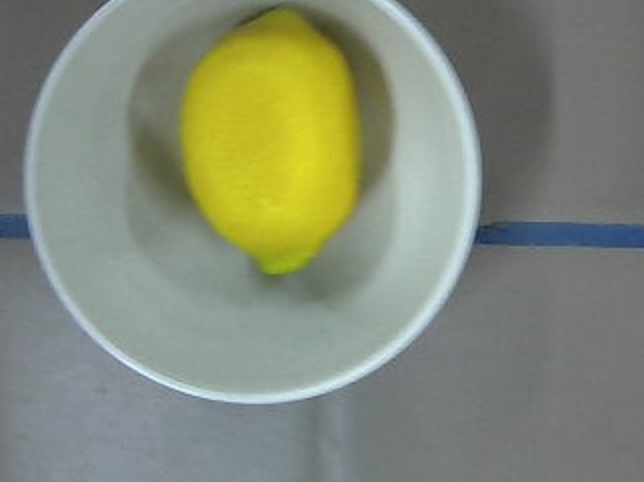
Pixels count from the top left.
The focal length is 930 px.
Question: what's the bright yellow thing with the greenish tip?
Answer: it's a lemon.

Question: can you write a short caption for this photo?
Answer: a yellow lemon sits inside a round white container on a gray surface with a blue stripe.

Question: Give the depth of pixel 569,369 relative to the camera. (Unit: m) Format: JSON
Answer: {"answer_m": 0.383}

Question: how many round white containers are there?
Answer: there's just one.

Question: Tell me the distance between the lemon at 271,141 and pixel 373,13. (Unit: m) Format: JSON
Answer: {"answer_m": 0.057}

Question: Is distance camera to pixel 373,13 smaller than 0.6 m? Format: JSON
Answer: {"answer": true}

